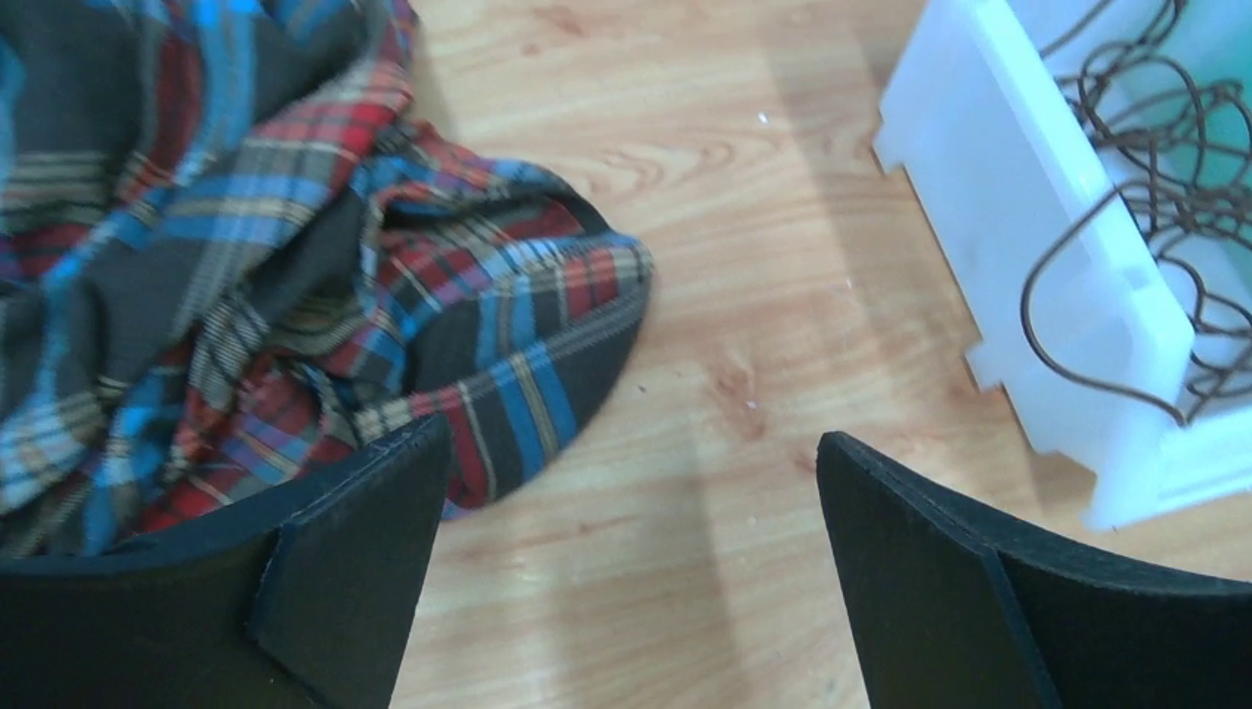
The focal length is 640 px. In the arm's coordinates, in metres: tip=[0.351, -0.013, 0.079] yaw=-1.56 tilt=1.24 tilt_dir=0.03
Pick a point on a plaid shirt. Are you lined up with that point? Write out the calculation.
Plaid shirt: pixel (293, 279)
Going straight down, the gripper lands at: (645, 489)
Offset right in the picture ~ -0.096 m
Offset up in the picture ~ 0.045 m
Picture right, in the arm's axes = (cos(yaw), sin(yaw)) = (cos(-1.56), sin(-1.56)) = (0.011, -1.000)
Picture up, in the arm's axes = (-sin(yaw), cos(yaw)) = (1.000, 0.011)
Move = offset right * picture right + offset up * picture up = -0.096 * (0.011, -1.000) + 0.045 * (1.000, 0.011) = (0.044, 0.096) m
Target = tip + move = (0.351, -0.013) + (0.044, 0.096) = (0.395, 0.083) m
Distance to move = sqrt(0.044**2 + 0.096**2) = 0.106 m
Lined up (within 0.02 m)? 0.106 >= 0.02, so no
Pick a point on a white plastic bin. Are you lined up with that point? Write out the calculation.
White plastic bin: pixel (988, 144)
Going straight down, the gripper lands at: (645, 489)
Offset right in the picture ~ 0.103 m
Offset up in the picture ~ 0.093 m
Picture right, in the arm's axes = (cos(yaw), sin(yaw)) = (cos(-1.56), sin(-1.56)) = (0.011, -1.000)
Picture up, in the arm's axes = (-sin(yaw), cos(yaw)) = (1.000, 0.011)
Move = offset right * picture right + offset up * picture up = 0.103 * (0.011, -1.000) + 0.093 * (1.000, 0.011) = (0.094, -0.102) m
Target = tip + move = (0.351, -0.013) + (0.094, -0.102) = (0.445, -0.115) m
Distance to move = sqrt(0.094**2 + (-0.102)**2) = 0.139 m
Lined up (within 0.02 m)? 0.139 >= 0.02, so no
